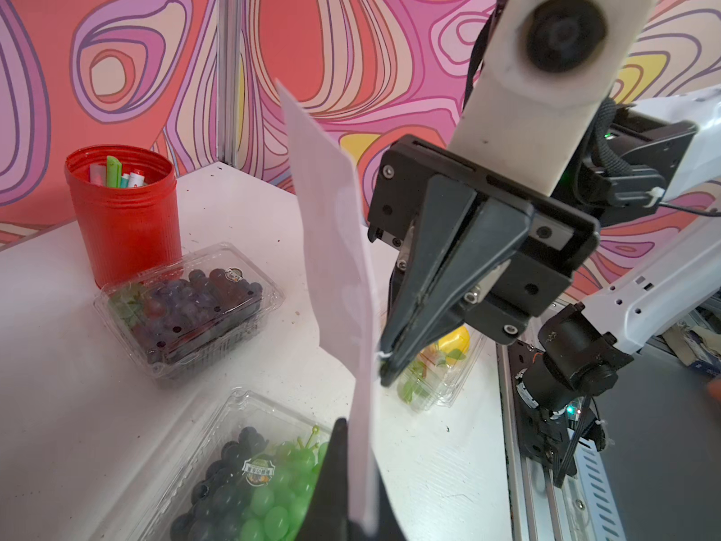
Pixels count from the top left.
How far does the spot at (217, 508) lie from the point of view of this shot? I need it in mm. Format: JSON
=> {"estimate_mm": 229}
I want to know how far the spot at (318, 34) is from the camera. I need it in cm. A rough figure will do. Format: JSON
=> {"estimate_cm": 60}
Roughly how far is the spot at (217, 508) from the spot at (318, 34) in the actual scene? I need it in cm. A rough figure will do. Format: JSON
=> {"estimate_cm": 72}
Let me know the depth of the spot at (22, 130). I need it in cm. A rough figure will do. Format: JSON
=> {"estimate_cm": 39}
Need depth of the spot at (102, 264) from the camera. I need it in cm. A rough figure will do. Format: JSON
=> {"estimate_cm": 36}
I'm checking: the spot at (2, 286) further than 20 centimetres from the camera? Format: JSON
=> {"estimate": true}
